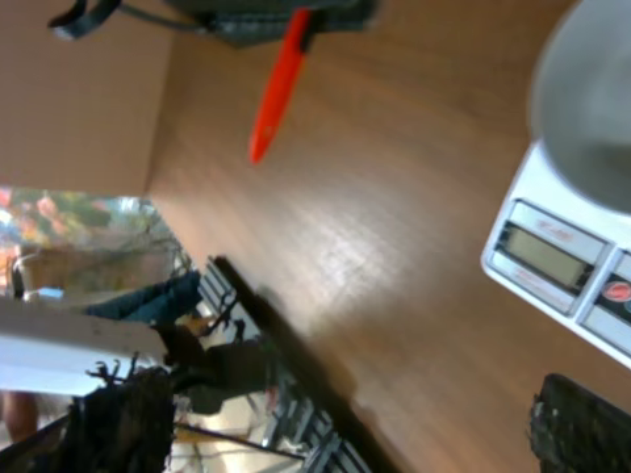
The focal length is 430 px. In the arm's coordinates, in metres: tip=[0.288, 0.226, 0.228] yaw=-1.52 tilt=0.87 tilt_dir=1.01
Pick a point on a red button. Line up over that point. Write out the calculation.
Red button: pixel (618, 291)
Where the gripper would land: (619, 302)
Error right in the image ~ -0.001 m
Error up in the image ~ 0.007 m
Image right, in the arm's axes = (cos(yaw), sin(yaw)) = (cos(-1.52), sin(-1.52)) = (0.051, -0.999)
Image up, in the arm's axes = (-sin(yaw), cos(yaw)) = (0.999, 0.051)
Move = error right * image right + error up * image up = -0.001 * (0.051, -0.999) + 0.007 * (0.999, 0.051) = (0.007, 0.001) m
Goal = tip + move = (0.288, 0.226) + (0.007, 0.001) = (0.295, 0.227) m
Distance to move = sqrt(0.007**2 + 0.001**2) = 0.007 m
Lined up before moving (within 0.02 m)? 0.007 < 0.02, so yes
